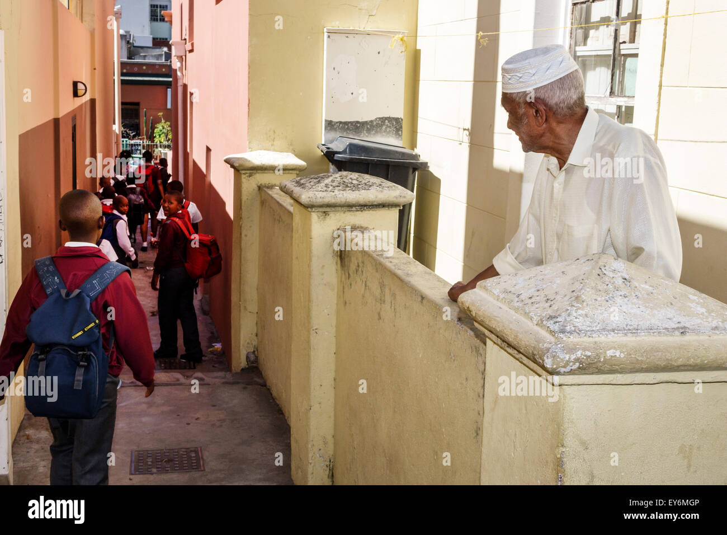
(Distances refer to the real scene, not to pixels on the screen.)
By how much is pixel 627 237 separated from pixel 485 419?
2.62 feet

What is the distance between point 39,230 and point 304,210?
3.60 m

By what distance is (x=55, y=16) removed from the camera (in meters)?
9.63

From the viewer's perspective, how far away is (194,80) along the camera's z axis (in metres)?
14.4

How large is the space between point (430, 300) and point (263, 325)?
4.54 meters

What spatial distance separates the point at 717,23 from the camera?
4.49 m

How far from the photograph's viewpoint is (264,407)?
272 inches

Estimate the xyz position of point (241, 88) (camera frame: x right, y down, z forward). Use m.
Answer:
(-1.33, -1.95, 8.82)

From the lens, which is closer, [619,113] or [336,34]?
[619,113]

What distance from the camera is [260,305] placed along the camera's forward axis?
7.77 m

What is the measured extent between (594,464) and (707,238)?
2932mm

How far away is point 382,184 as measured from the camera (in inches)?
186

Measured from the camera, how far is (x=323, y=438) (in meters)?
5.09

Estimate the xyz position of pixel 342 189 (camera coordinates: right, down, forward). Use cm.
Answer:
(-12, -44, 461)

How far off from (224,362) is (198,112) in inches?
232

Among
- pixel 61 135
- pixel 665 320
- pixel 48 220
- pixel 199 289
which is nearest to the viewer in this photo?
pixel 665 320

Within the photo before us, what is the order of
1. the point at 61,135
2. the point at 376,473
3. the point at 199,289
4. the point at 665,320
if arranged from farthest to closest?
the point at 199,289 > the point at 61,135 > the point at 376,473 > the point at 665,320

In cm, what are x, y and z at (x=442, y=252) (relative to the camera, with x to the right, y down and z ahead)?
(82, -16, 847)

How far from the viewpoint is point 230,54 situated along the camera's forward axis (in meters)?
9.59

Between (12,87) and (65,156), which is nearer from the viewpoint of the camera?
(12,87)

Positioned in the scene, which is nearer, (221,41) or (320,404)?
(320,404)

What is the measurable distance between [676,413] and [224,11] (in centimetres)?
898
